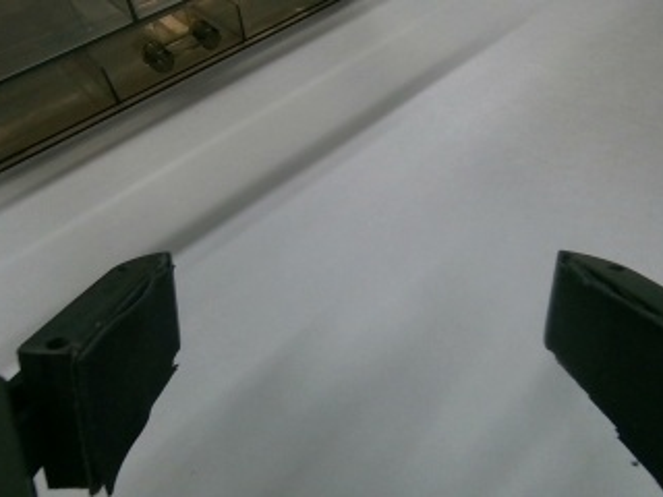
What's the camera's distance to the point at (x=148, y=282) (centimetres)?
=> 7.7
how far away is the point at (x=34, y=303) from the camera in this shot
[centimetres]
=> 15.0
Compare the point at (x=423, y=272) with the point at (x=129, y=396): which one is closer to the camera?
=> point at (x=129, y=396)
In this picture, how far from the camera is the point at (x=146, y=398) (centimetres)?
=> 7.7
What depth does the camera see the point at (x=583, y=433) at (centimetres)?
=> 12.1
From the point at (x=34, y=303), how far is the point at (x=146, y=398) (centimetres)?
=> 10.2
